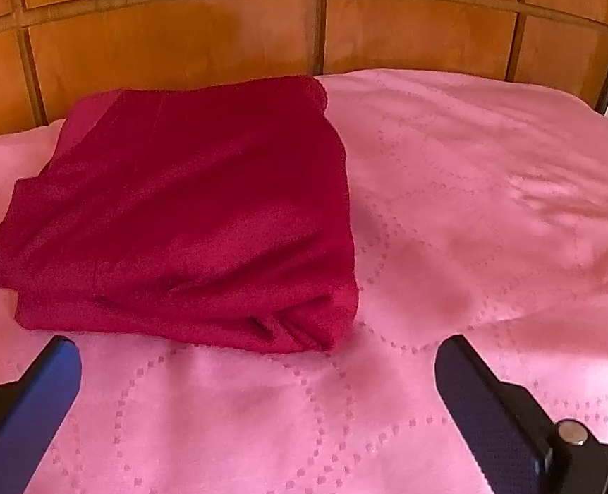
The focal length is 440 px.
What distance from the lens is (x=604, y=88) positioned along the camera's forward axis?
0.69 meters

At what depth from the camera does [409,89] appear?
49.7cm

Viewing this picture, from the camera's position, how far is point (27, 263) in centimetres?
19.7

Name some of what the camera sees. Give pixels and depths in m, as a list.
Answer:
- dark red garment (187, 228): 0.220 m

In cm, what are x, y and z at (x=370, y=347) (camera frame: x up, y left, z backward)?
(-5.0, -3.4, -21.3)

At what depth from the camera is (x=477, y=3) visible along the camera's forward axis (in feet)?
1.70

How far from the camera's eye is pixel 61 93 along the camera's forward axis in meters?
0.44

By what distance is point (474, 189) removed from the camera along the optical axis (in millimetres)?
337

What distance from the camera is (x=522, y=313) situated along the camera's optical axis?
23.5cm

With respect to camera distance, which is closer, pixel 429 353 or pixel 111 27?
pixel 429 353

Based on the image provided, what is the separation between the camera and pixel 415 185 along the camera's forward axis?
33.5cm

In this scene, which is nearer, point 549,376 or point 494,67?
point 549,376

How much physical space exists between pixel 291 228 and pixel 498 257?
146 mm

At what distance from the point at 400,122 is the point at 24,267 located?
358mm

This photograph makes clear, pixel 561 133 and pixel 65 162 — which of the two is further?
pixel 561 133

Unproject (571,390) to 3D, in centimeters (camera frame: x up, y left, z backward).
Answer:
(-7.7, -14.4, -19.1)

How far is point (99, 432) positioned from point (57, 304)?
76 millimetres

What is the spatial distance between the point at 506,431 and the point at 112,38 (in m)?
0.52
